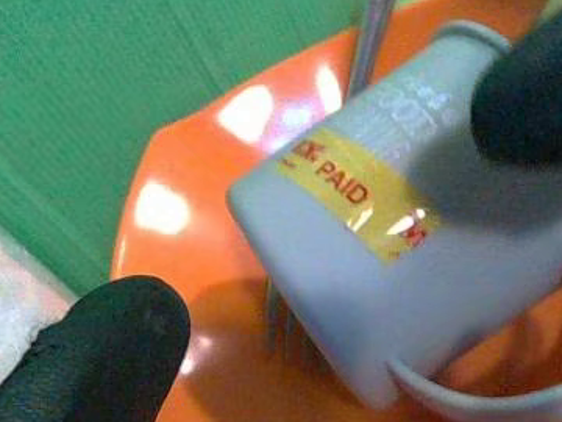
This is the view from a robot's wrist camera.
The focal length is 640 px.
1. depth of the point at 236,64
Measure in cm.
27.9
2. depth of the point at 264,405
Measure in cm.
18.8
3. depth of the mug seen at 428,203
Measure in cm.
16.2
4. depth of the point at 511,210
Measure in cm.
15.9
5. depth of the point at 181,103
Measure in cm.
27.2
